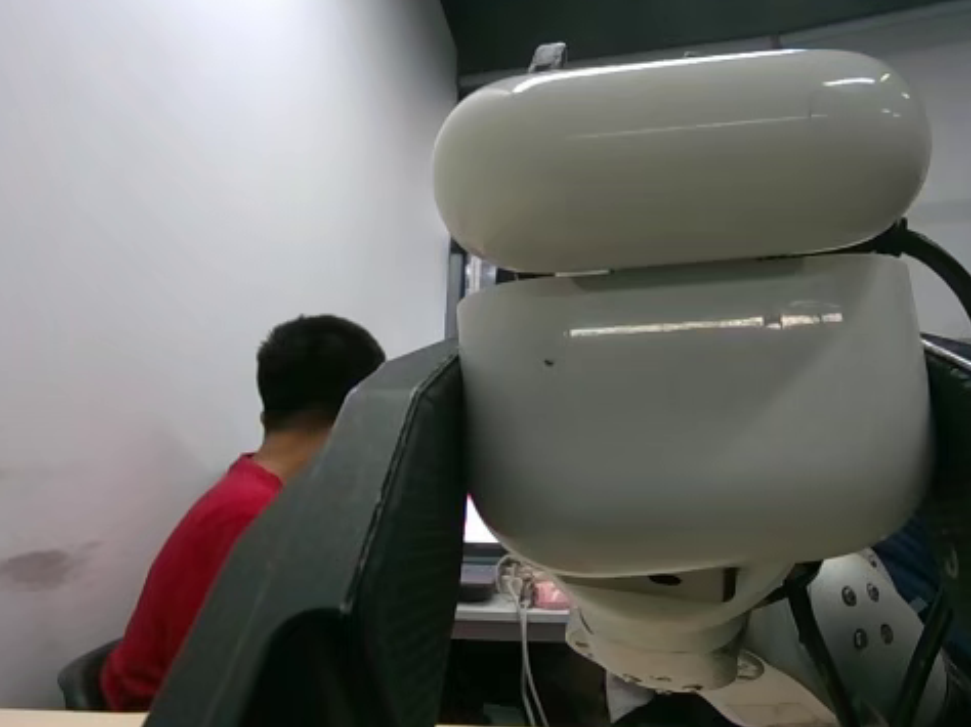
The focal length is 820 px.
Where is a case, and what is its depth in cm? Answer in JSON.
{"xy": [685, 398], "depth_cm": 8.7}
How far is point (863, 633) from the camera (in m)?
0.247
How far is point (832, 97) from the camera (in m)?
0.081
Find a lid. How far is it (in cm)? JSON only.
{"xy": [681, 156], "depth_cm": 8.1}
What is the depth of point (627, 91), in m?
0.083
